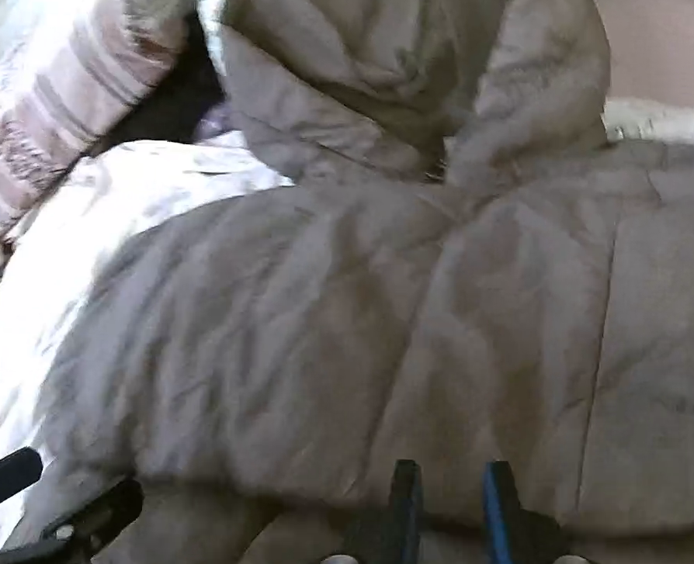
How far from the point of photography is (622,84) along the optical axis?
1.172ft

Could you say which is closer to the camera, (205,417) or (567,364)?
(567,364)

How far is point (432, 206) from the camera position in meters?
0.220

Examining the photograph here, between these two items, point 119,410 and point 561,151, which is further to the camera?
point 561,151

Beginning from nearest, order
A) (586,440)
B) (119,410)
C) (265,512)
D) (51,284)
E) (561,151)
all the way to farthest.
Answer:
(586,440), (265,512), (119,410), (561,151), (51,284)

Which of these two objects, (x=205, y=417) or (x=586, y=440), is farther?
(x=205, y=417)

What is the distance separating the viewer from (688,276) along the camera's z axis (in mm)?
137

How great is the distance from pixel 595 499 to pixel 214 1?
20.68 inches

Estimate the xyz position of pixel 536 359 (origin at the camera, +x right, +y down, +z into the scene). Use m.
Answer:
(0.063, 0.026, 0.150)

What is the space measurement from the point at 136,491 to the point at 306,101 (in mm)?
283

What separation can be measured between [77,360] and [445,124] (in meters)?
0.313

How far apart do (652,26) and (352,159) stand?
0.962 feet

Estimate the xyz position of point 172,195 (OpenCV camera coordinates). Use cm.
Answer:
(-20.1, -10.1, 51.7)

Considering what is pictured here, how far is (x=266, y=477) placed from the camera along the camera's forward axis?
16.6cm

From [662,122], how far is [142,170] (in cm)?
57.7

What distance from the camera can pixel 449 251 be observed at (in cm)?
19.6

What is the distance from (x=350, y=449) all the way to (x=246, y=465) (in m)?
0.045

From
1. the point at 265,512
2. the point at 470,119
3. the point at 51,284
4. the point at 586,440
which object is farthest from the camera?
the point at 51,284

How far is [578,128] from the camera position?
0.287m

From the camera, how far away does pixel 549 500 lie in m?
0.125

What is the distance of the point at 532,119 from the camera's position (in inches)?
11.31

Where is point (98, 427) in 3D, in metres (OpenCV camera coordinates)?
(-0.130, 0.066, 0.211)

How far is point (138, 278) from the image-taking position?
280mm
